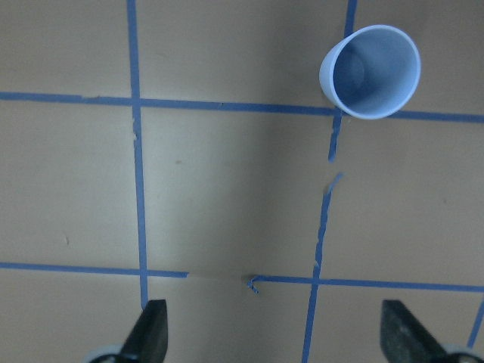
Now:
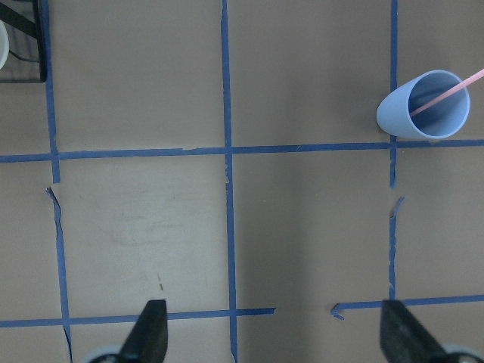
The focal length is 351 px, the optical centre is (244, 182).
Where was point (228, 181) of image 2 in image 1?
[135, 136]
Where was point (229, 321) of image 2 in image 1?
[139, 281]
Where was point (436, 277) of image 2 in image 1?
[367, 261]
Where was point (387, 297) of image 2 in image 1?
[310, 275]
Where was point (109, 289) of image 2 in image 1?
[13, 237]
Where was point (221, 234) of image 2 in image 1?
[130, 194]
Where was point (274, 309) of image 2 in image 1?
[187, 274]
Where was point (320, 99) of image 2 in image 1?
[251, 45]
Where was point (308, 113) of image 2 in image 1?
[235, 62]
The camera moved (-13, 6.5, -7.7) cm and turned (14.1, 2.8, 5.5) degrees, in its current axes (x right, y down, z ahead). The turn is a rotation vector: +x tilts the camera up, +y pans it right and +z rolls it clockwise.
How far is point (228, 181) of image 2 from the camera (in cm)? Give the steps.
In image 1: (135, 136)
Lens distortion: small
With the camera's turn undone = (135, 136) rotated by (-14.1, -2.8, -5.5) degrees = (116, 234)
Parallax in x = 116 - 228 = -112 px
Pixels from centre = 116 - 244 = -128 px
Depth = (focal length * move right - pixels from centre * move ahead) / parallax = (351 * (-13) - (-128) * (-7.7)) / (-112) = (-4563 - 985.6) / (-112) = -5548.6 / (-112) = 49.5 cm
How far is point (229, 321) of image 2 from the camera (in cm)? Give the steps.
In image 1: (139, 281)
Lens distortion: small
With the camera's turn undone = (139, 281) rotated by (-14.1, -2.8, -5.5) degrees = (123, 398)
Parallax in x = 123 - 229 = -106 px
Pixels from centre = 123 - 244 = -121 px
Depth = (focal length * move right - pixels from centre * move ahead) / parallax = (351 * (-13) - (-121) * (-7.7)) / (-106) = (-4563 - 931.7) / (-106) = -5494.7 / (-106) = 51.8 cm
